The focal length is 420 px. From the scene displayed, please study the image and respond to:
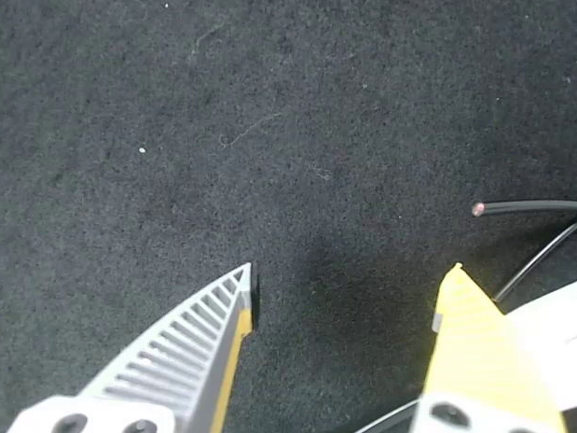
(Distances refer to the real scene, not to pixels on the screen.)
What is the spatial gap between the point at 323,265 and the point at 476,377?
0.076 metres

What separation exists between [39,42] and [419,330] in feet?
0.564

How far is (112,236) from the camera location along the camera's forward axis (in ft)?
0.501

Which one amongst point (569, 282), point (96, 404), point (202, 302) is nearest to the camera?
point (96, 404)

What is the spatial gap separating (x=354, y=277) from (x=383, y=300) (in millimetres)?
13

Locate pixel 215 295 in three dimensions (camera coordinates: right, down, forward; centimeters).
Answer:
(-1.9, 2.1, 11.2)

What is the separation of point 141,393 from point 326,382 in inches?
3.38

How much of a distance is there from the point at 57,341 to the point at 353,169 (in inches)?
4.87

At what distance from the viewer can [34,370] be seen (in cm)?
15.3

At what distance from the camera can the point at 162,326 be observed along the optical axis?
97 mm

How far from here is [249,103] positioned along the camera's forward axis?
0.151 m

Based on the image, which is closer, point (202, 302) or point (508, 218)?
point (202, 302)

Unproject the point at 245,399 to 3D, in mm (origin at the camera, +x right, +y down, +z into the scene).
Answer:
(-15, 65, 152)

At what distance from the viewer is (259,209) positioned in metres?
0.151

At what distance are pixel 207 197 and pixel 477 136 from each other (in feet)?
0.320

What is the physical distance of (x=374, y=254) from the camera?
151mm

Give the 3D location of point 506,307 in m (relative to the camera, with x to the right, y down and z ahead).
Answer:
(0.076, 0.032, 0.150)

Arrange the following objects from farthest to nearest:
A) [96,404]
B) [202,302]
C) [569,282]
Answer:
[569,282], [202,302], [96,404]

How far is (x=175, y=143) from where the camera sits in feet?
0.499

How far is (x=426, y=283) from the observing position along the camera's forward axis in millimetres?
151

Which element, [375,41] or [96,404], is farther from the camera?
[375,41]

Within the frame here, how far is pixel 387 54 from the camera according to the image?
5.92 inches
